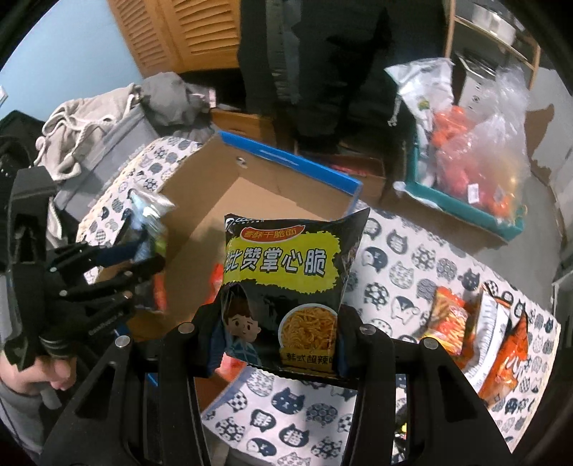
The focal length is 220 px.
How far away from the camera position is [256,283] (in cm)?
8.8

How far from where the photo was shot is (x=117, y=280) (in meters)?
0.138

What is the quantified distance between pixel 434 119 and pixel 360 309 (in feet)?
1.457

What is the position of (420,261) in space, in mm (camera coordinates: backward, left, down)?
(-278, -213, 44)

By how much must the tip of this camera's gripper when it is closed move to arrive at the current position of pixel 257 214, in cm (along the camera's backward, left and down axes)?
(-23.2, 3.3, -6.6)

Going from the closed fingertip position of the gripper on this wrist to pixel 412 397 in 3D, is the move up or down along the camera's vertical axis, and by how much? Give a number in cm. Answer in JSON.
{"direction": "down", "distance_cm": 2.1}

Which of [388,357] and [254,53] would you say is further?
[254,53]

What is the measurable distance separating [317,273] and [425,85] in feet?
1.677

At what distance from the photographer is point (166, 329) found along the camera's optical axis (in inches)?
11.35

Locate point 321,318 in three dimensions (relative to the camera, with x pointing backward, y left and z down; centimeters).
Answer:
(-7.8, -1.7, 3.2)

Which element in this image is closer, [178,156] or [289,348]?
[289,348]

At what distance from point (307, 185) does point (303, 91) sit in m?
0.278

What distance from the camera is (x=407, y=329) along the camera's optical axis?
0.810 feet

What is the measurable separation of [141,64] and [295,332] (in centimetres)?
124.5

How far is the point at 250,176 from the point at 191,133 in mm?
583

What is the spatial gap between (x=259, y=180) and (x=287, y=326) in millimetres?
312

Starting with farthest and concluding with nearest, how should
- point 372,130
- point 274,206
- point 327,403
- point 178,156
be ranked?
point 372,130, point 178,156, point 274,206, point 327,403

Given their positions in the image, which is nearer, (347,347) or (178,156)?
(347,347)

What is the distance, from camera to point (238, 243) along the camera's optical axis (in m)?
0.106

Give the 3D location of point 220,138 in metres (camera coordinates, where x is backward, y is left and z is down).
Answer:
(-0.316, 0.088, -0.145)

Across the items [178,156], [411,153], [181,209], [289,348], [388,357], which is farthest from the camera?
[178,156]

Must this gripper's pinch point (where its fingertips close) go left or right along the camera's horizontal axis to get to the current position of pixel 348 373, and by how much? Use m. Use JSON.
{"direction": "right", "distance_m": 0.024}

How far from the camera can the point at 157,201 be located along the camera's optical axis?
0.175 m

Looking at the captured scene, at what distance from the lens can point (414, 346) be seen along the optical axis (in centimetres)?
6.7

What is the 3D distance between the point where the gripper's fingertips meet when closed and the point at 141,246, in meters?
0.147

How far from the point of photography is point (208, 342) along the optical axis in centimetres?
7.1

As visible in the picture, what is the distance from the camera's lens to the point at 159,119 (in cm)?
64.3
